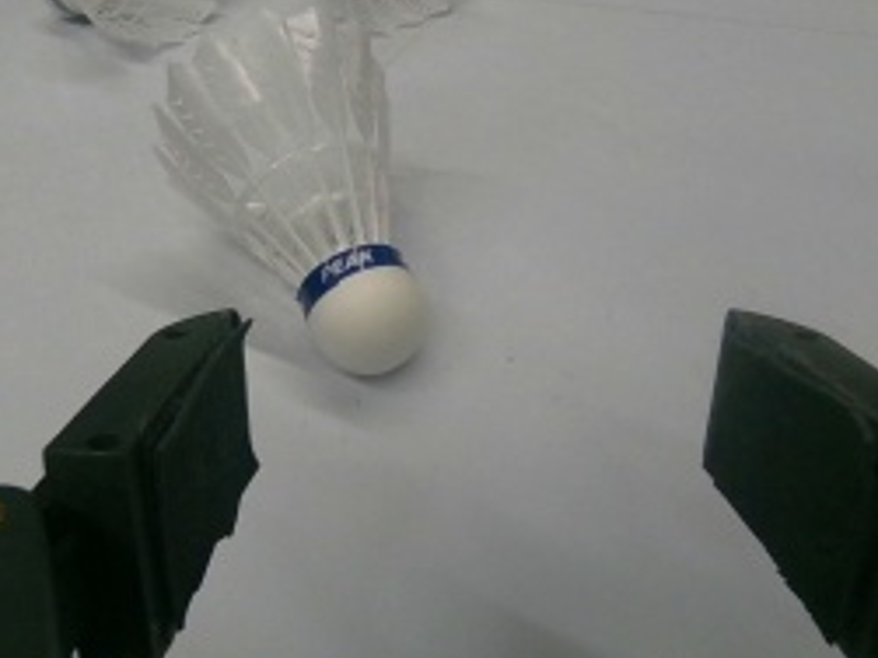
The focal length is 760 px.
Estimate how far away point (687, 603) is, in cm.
13.0
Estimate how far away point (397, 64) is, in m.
0.272
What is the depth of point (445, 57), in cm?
27.1
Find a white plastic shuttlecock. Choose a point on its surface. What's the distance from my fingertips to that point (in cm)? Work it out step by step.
Where the fingertips would meet: at (478, 387), depth ~ 11.2 cm
White plastic shuttlecock: at (274, 120), depth ~ 16.9 cm
Forward = object depth - fingertip depth = 16.9 - 11.2 = 5.7 cm
Right of the fingertips ~ -4.1 cm
Down from the fingertips ~ -5.6 cm
Distance = sqrt(forward**2 + right**2 + down**2) = sqrt(5.7**2 + (-4.1)**2 + (-5.6)**2) = 9.0 cm
